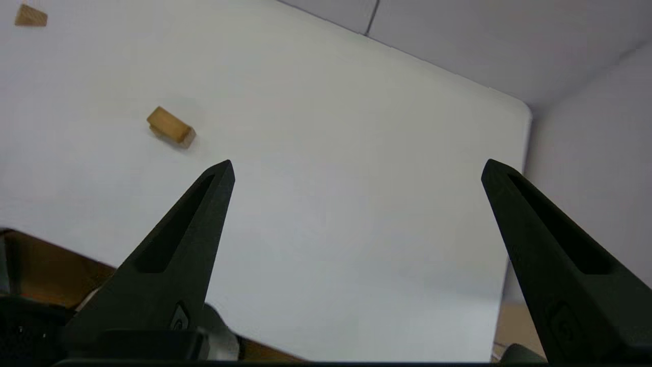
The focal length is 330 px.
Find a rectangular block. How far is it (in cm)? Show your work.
Pixel: (168, 126)
Endpoints: (149, 115), (191, 142)
Span in the image = √((191 − 149)² + (142 − 115)²) = 50 px
Actual span ≈ 7.7 cm
Distance = focal length × actual span ÷ span in the image = 330 × 7.7 ÷ 50 = 50.8 cm
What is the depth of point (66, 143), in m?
0.530
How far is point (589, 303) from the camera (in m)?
0.073
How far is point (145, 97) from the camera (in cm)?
58.1
